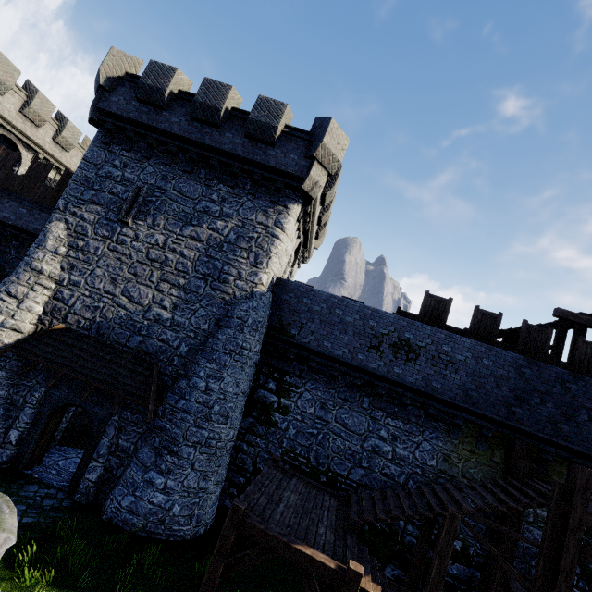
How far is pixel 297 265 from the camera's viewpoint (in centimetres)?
2070

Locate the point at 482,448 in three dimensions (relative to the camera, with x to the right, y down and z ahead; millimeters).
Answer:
(6956, 5679, 11047)

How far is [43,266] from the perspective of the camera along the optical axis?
39.3 ft

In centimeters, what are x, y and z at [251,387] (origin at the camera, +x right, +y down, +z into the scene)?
(-201, 407, 1323)

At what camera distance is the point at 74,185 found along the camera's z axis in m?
12.9

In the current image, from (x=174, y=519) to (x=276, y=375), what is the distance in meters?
6.01

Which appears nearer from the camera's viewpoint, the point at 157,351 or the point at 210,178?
the point at 157,351

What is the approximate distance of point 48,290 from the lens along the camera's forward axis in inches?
472

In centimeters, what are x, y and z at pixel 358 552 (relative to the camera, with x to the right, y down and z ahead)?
(166, 684, 788)

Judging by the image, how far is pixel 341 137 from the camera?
12.7 meters

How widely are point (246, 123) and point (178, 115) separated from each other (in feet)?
10.5

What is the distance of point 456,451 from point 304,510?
6493mm

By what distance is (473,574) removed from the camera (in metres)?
10.4

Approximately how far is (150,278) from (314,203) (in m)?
7.88

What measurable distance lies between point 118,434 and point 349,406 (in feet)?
29.4

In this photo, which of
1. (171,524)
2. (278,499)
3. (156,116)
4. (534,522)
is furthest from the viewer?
(156,116)

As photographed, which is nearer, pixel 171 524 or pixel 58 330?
pixel 171 524

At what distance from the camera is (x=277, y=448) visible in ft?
40.9

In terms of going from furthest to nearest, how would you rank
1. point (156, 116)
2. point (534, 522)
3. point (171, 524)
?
point (156, 116), point (534, 522), point (171, 524)

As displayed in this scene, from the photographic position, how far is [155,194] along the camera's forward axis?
1277 cm

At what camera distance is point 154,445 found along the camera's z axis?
34.9ft

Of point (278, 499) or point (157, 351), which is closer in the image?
point (278, 499)

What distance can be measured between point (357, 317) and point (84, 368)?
10634 millimetres
